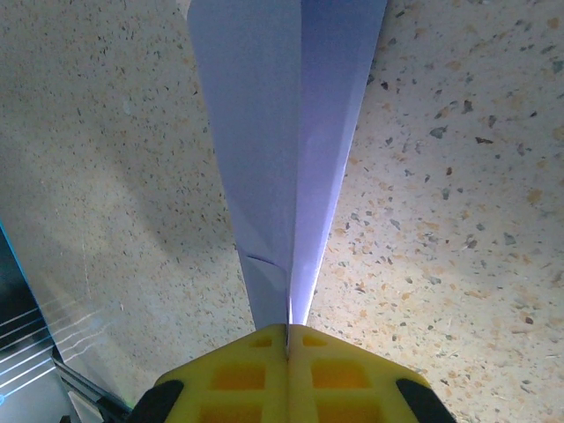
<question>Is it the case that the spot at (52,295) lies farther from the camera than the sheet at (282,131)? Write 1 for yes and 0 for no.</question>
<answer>1</answer>
